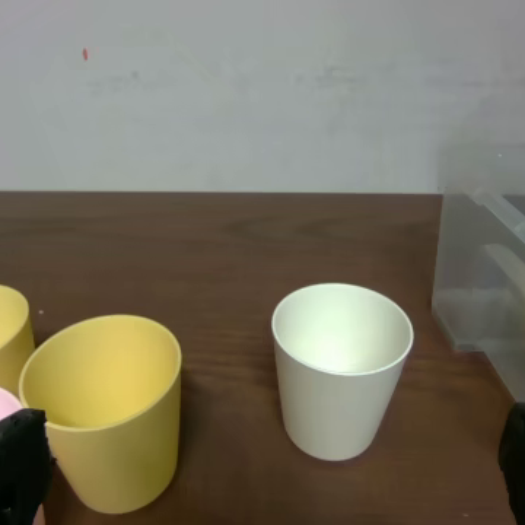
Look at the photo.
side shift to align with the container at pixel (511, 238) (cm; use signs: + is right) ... 14.1
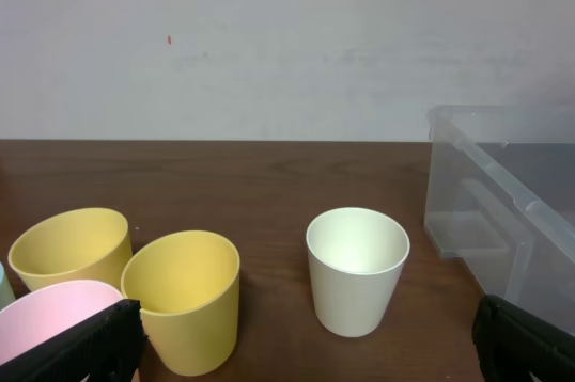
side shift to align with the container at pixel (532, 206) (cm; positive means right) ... 14.1
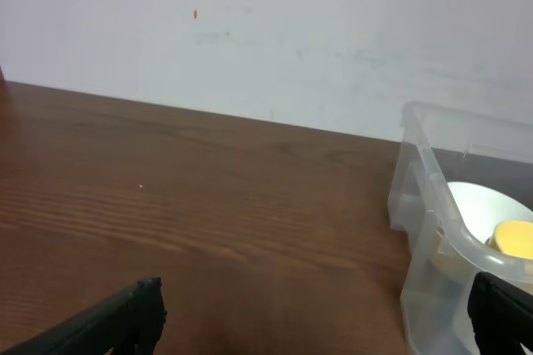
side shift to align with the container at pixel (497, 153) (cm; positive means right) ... 24.5
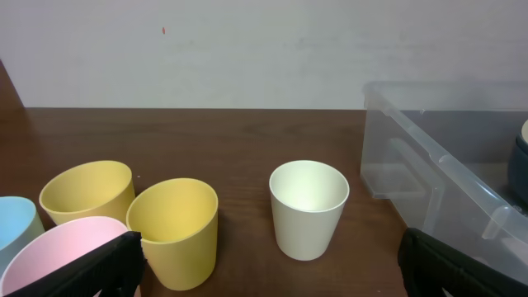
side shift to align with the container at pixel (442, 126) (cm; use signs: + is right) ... 25.1
